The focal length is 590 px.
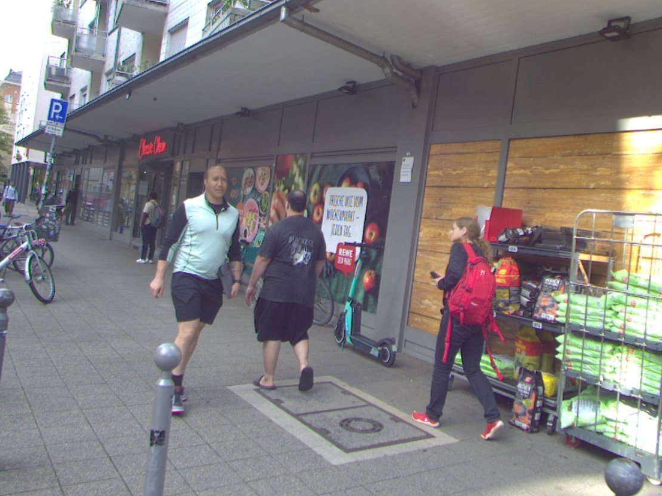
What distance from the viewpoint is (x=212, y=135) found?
13.5 m

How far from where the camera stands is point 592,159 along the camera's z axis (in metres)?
5.19

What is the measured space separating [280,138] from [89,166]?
58.3 ft

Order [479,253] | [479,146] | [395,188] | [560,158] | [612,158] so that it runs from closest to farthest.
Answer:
[479,253] → [612,158] → [560,158] → [479,146] → [395,188]

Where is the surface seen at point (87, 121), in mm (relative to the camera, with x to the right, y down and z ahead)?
(-7160, -3599, 17979)

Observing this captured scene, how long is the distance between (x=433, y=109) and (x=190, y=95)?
6.04m

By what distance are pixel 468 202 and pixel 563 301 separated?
2238 millimetres

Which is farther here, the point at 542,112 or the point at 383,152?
the point at 383,152

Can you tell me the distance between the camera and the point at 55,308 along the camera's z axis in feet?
26.3

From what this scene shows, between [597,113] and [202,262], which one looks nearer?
[202,262]

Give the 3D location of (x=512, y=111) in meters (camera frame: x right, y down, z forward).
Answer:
(1.88, -1.36, 6.00)

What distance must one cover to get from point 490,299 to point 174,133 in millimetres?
13056

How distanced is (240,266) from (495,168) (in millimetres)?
2931

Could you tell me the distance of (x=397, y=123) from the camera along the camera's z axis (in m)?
7.64

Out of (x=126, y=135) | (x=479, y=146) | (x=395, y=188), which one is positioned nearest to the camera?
(x=479, y=146)

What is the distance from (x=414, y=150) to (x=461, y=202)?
1.00 metres

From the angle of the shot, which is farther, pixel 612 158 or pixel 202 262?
pixel 612 158

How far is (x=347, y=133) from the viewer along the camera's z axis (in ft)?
28.3

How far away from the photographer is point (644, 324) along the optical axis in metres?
3.89

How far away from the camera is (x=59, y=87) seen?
96.9 feet

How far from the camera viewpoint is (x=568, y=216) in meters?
5.37

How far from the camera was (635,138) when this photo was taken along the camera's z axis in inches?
191

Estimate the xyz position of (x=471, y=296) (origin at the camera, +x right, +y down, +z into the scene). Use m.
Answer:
(1.00, 0.33, 4.17)
